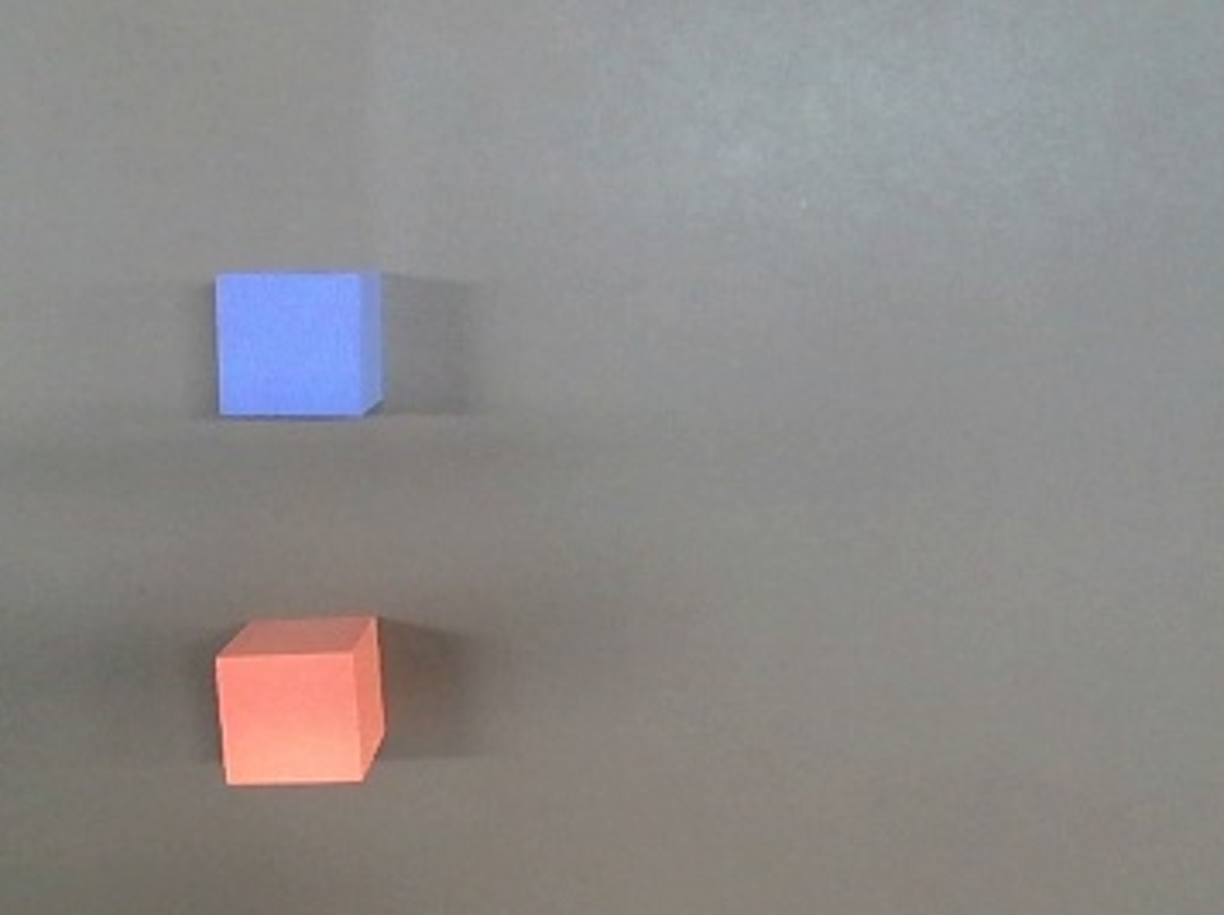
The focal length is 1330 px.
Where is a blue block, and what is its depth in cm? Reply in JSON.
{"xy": [293, 334], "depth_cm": 55.2}
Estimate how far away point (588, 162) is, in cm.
59.9
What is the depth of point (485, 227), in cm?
60.5
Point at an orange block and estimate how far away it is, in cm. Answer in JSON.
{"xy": [300, 676], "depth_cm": 58.5}
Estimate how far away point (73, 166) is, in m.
0.603
